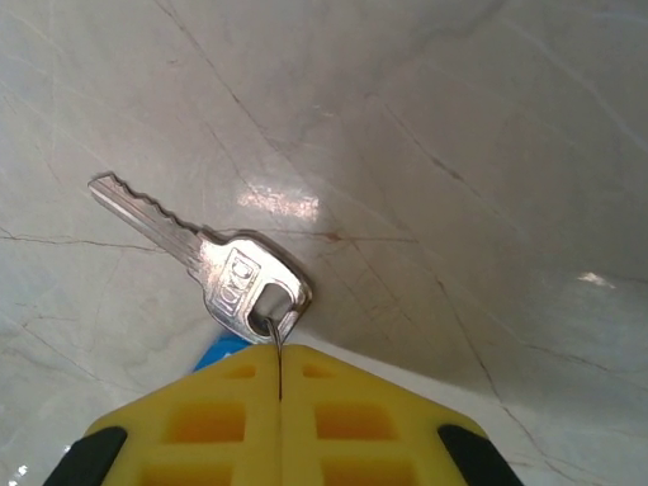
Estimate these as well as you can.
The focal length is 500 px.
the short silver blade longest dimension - 3 cm.
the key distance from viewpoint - 10 cm.
